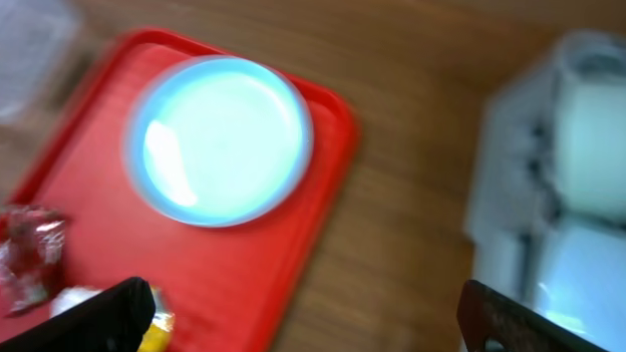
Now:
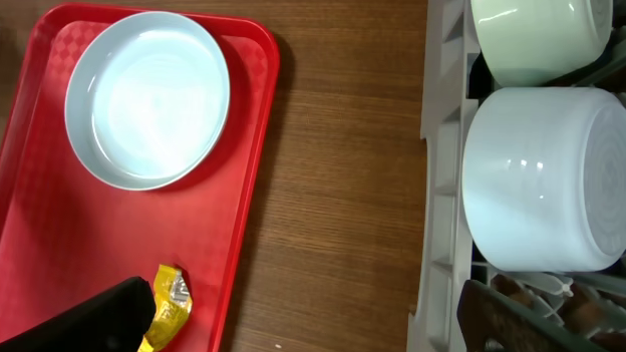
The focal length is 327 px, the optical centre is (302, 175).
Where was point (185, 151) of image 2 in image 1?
[243, 196]
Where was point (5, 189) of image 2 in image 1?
[36, 186]
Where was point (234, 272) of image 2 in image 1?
[268, 329]
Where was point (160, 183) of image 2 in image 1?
[212, 222]
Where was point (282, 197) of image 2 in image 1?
[329, 263]
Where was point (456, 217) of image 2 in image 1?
hidden
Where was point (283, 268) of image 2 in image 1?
[317, 334]
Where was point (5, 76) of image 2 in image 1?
[69, 75]
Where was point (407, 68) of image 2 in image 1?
[462, 173]
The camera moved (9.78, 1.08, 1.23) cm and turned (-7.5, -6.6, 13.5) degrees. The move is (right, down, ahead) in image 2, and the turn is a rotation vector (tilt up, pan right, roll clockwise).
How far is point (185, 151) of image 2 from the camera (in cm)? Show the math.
In image 1: (243, 196)
Lens distortion: small
With the camera's turn undone = (243, 196) rotated by (7.5, 6.6, -13.5) degrees = (282, 162)
Shift in x = 282 − 185 = 97 px
Pixels from centre = 282 − 302 = -20 px
Depth = (focal length × move right − pixels from centre × move ahead) / shift = (327 × 9.78 − (-20) × 1.23) / 97 = (3198.06 − (-24.6)) / 97 = 3222.66 / 97 = 33.2 cm
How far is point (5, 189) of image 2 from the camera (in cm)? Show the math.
In image 1: (36, 186)
Lens distortion: small
With the camera's turn undone = (36, 186) rotated by (7.5, 6.6, -13.5) degrees = (99, 197)
Shift in x = 99 − 5 = 94 px
Pixels from centre = 99 − 302 = -203 px
Depth = (focal length × move right − pixels from centre × move ahead) / shift = (327 × 9.78 − (-203) × 1.23) / 94 = (3198.06 − (-249.69)) / 94 = 3447.75 / 94 = 36.7 cm
